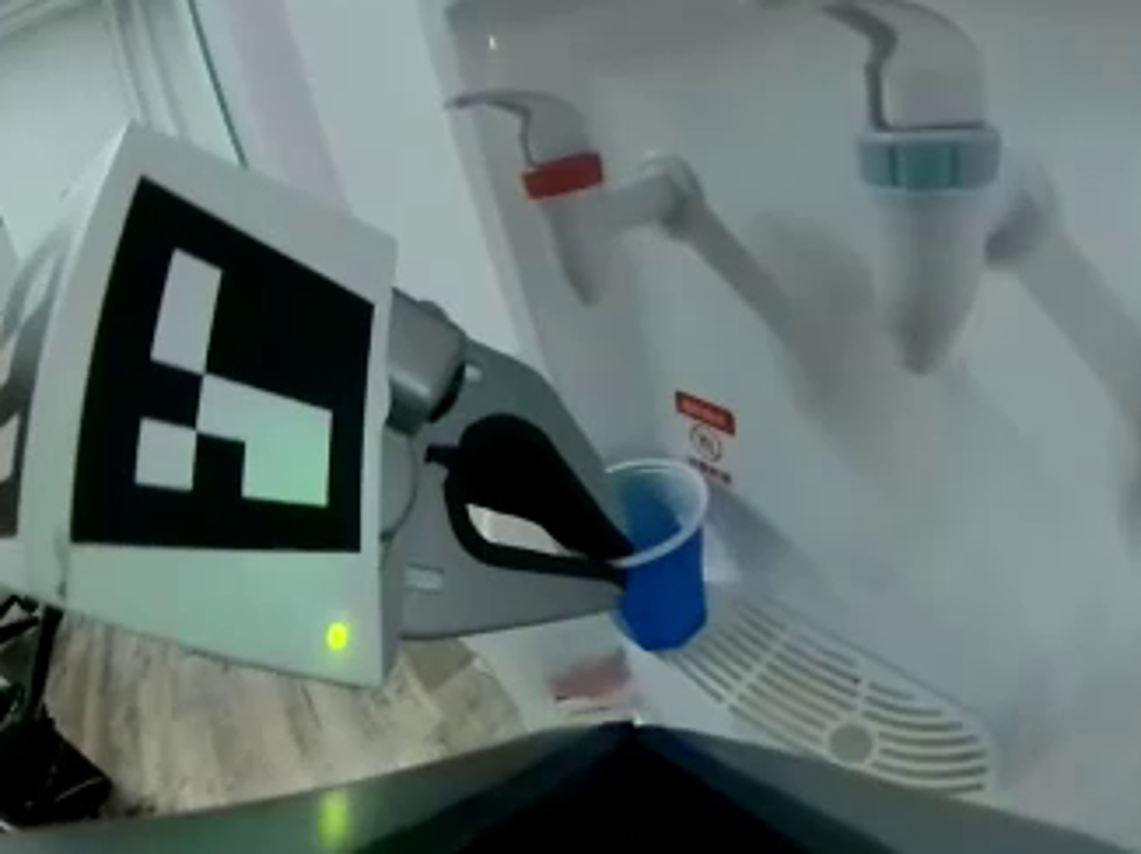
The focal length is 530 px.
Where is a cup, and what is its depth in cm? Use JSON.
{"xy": [663, 554], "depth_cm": 21.2}
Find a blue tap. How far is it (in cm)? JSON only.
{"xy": [922, 169], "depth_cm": 7.3}
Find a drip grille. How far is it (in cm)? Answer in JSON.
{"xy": [855, 701], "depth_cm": 22.3}
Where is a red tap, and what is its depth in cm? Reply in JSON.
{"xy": [568, 176], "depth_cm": 14.4}
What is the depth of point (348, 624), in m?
0.088
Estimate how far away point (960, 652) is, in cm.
18.6
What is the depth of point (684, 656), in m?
0.265
